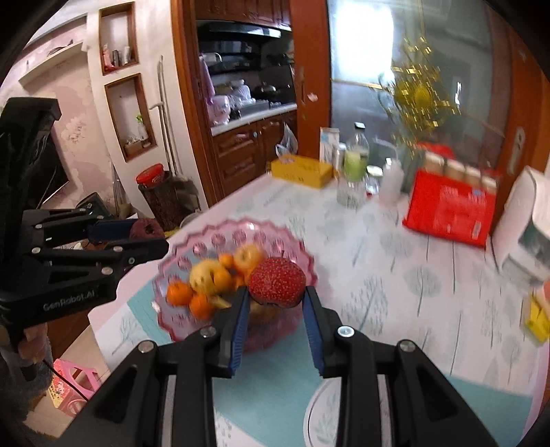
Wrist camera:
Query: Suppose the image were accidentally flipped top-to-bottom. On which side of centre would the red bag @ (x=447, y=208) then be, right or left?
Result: right
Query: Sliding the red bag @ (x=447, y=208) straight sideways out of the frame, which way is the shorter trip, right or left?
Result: right
